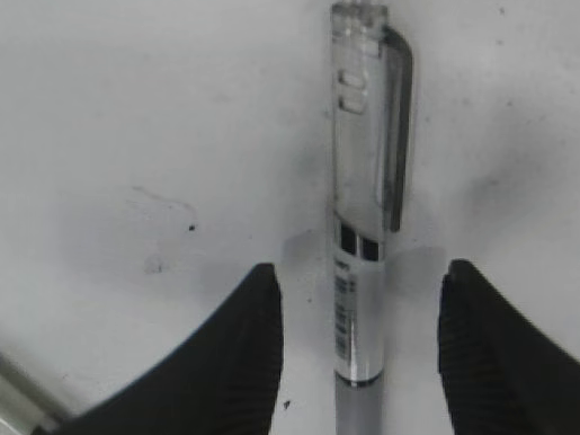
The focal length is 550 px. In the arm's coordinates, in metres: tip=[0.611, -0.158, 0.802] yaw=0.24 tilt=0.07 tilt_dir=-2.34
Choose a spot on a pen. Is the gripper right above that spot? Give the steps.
Pen: at (363, 195)
Spot straight below the gripper: (357, 277)
Gap right in the image ≈ 0.001 m
Gap up in the image ≈ 0.020 m
Image right, in the arm's axes = (cos(yaw), sin(yaw)) = (cos(0.24), sin(0.24)) = (0.971, 0.238)
Image up, in the arm's axes = (-sin(yaw), cos(yaw)) = (-0.238, 0.971)
Move = gap right × image right + gap up × image up = 0.001 × (0.971, 0.238) + 0.020 × (-0.238, 0.971) = (-0.004, 0.020) m
New position = tip + move = (0.611, -0.158) + (-0.004, 0.020) = (0.607, -0.138) m
Length of the move = √((-0.004)² + 0.020²) = 0.02040 m
Lined up (within 0.02 m)? 0.02040 ≥ 0.02, so no
